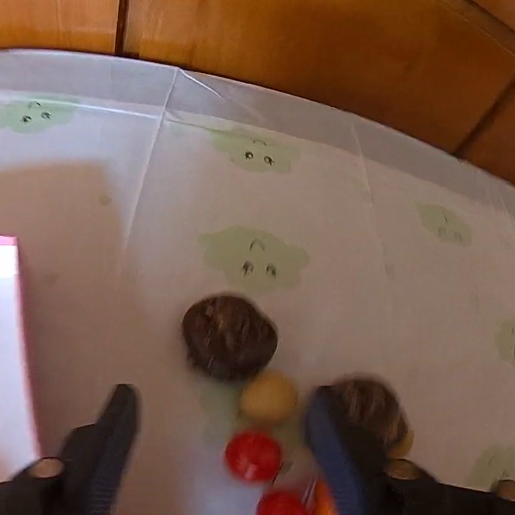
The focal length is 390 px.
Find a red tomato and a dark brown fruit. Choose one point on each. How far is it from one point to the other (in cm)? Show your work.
Red tomato: at (251, 452), depth: about 15.8 cm
Dark brown fruit: at (230, 341), depth: about 17.9 cm
Gap in the image plane: about 4.7 cm
Depth gap = 17.9 - 15.8 = 2.1 cm
Straight-line distance = sqrt(gap in the image plane^2 + depth gap^2) = sqrt(4.7^2 + 2.1^2) = 5.1 cm
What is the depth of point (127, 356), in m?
0.184
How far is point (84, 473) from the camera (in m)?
0.070
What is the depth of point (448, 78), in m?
0.298
